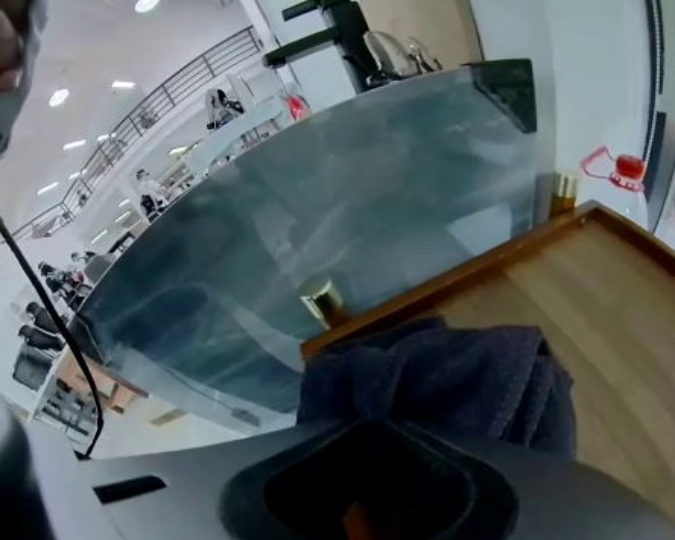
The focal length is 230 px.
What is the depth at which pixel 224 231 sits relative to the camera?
0.164 metres

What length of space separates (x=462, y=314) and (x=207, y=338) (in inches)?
9.13

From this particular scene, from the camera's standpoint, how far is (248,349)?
0.229 metres

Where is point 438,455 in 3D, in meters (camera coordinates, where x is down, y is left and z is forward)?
(0.059, -0.031, 0.054)

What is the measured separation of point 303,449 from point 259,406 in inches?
11.28

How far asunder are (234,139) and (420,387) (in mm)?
1801

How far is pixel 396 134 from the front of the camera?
0.143 meters

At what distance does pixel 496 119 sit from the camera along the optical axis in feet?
0.452

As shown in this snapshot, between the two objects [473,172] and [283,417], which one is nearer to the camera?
[473,172]

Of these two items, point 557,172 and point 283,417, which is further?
point 283,417

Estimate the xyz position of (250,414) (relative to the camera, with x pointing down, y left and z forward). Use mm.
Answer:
(212, 141, 303)

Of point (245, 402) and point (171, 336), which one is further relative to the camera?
point (245, 402)

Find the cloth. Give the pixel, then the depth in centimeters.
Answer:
[444,379], 8.6 centimeters

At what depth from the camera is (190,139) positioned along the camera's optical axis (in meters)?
1.830

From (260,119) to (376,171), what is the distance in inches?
64.90

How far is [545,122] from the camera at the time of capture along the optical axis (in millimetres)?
150

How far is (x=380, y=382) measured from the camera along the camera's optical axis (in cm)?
9.1

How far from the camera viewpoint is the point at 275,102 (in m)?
1.395

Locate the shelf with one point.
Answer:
[643, 379]
